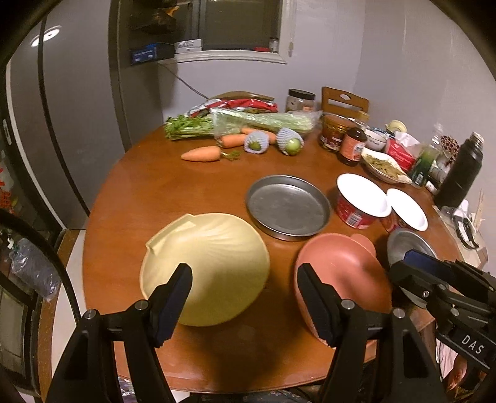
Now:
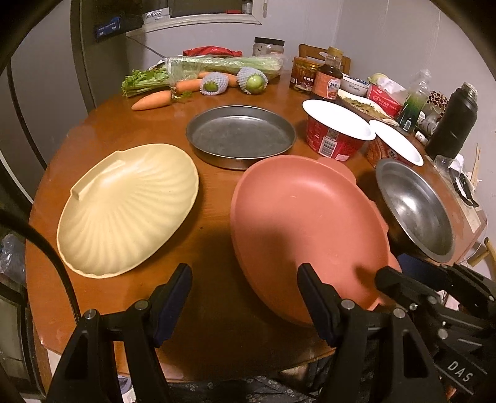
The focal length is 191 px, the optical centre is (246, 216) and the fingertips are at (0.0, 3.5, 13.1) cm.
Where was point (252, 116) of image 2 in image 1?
[294, 185]
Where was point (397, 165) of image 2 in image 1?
[405, 233]
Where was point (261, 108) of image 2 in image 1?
[302, 180]
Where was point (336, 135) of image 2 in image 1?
[362, 213]
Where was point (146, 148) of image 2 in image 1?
[215, 216]
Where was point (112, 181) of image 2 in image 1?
[184, 241]
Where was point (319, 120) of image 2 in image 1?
[350, 201]
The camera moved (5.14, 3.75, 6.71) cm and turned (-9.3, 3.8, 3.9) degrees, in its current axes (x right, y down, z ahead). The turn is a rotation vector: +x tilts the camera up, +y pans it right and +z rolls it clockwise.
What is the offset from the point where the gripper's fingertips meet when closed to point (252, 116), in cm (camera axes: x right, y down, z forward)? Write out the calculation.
In image 1: (294, 185)
Lens distortion: too large to triangulate
Depth by eye: about 26.5 cm
Right of the camera: about 1.0 cm
Down from the camera: about -15.5 cm
From the fingertips = (right, down, depth) - fingertips = (1.0, -15.5, 26.5) - (0.0, 3.5, 13.1) = (1.0, -19.0, 13.4) cm
Between the fingers? no
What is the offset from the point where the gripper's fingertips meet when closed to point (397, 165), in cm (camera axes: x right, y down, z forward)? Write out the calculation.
In image 1: (405, 233)
Lens distortion: too large to triangulate
Depth by eye: about 18.5 cm
Right of the camera: about 19.8 cm
Down from the camera: about -6.7 cm
From the fingertips = (right, down, depth) - fingertips = (19.8, -6.7, 18.5) - (0.0, 3.5, 13.1) = (19.8, -10.2, 5.4) cm
Between the fingers? no
